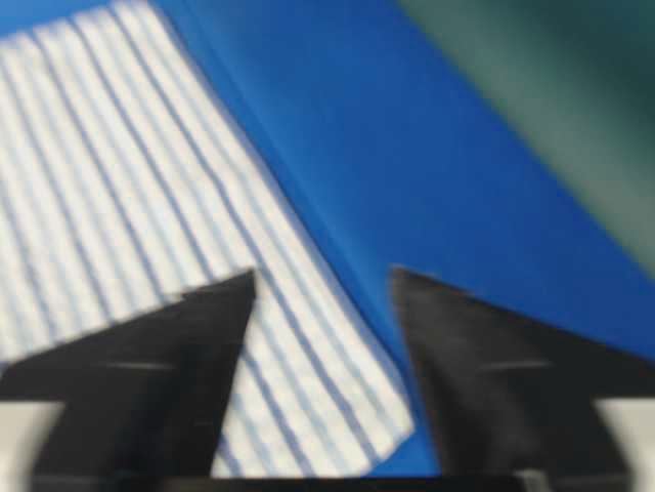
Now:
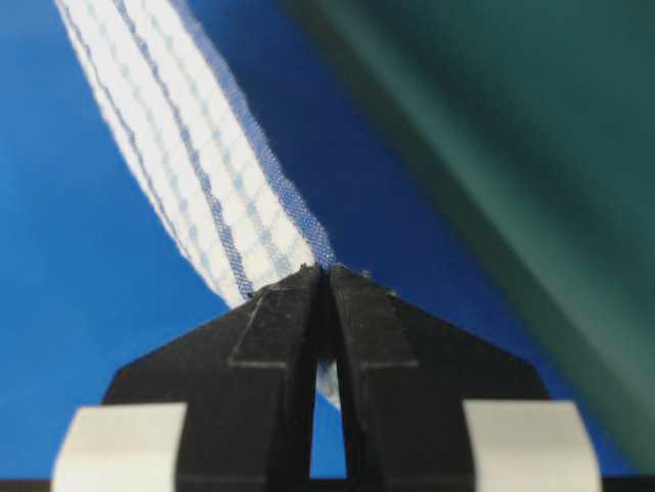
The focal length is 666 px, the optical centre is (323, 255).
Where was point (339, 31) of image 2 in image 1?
out of view
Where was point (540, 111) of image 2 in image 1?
out of view
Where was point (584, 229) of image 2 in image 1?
out of view
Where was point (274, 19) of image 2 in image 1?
out of view
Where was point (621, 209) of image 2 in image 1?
out of view
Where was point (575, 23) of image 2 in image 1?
out of view
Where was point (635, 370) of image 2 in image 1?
out of view
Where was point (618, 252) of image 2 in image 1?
out of view
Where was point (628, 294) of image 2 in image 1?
out of view
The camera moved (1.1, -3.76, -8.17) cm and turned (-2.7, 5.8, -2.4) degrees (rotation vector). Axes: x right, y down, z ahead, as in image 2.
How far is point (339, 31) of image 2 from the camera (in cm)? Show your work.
Same point in image 1: out of view, so can't triangulate
Depth ≈ 55.5 cm
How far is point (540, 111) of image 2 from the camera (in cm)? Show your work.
Same point in image 1: out of view, so can't triangulate
Depth ≈ 47.4 cm
